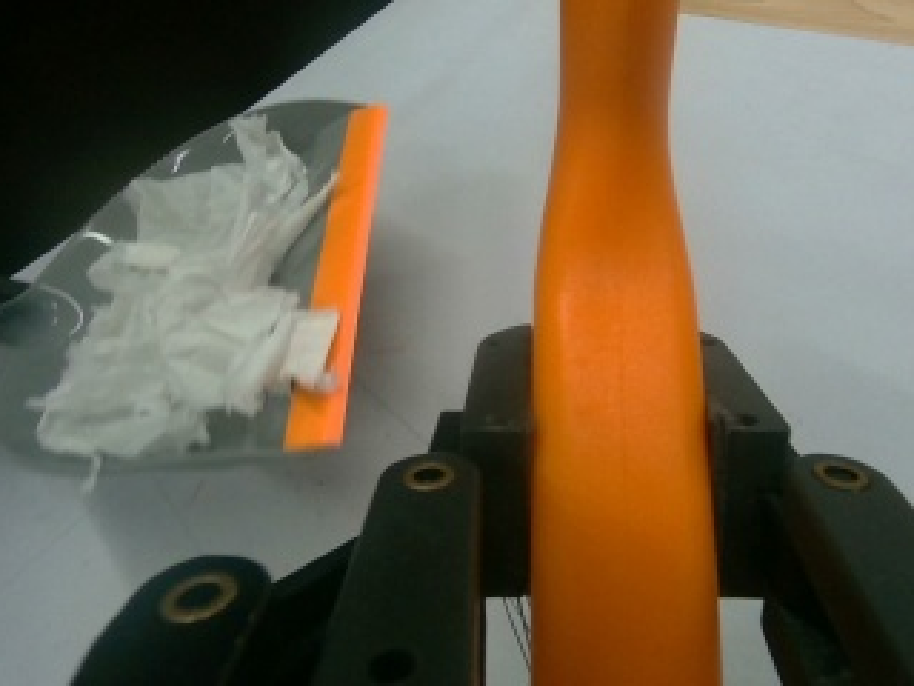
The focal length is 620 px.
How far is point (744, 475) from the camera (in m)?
0.077
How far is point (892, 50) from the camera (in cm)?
30.9
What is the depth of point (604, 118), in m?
0.096
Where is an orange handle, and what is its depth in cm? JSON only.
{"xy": [624, 593], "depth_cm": 7.2}
